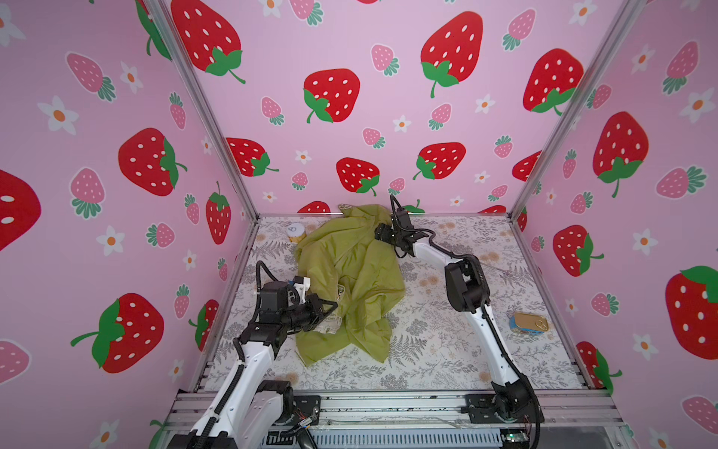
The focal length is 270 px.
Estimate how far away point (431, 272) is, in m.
1.05
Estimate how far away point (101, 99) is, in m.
0.56
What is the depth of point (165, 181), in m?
0.74
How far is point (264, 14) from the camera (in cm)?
72.4
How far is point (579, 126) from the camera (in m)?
0.91
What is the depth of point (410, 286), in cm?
100.9
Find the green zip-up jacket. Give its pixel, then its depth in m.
(348, 257), 1.052 m
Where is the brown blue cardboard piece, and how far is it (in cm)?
(530, 324), 88.0 cm
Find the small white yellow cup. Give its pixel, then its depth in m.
(295, 232), 1.112 m
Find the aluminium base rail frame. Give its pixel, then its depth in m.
(564, 408), 0.773 m
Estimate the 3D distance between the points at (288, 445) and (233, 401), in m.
0.39
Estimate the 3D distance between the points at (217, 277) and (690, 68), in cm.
139.9
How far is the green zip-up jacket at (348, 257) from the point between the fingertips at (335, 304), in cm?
27.8
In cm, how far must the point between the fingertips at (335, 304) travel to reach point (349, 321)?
11.2
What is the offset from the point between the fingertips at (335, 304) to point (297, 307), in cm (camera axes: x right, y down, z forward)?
-8.6, -1.4, -9.3
